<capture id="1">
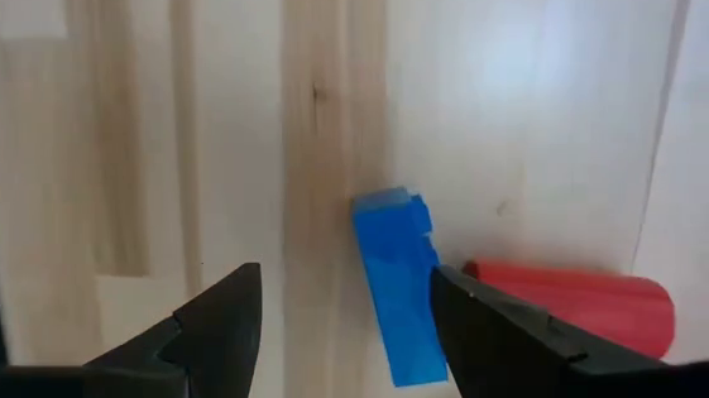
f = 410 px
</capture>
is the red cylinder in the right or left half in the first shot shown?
right
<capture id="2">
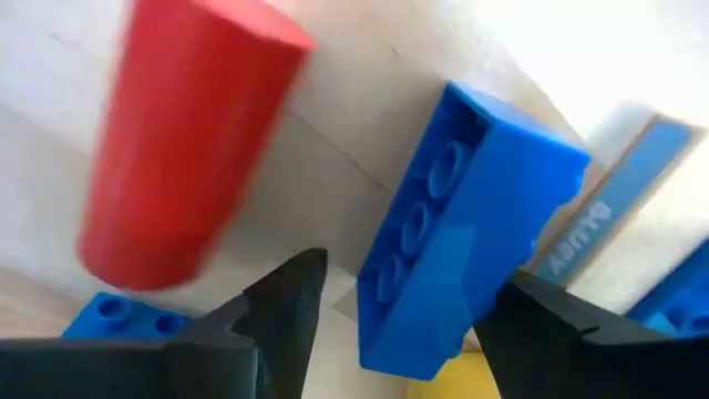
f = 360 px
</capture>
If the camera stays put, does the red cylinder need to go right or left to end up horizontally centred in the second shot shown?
right
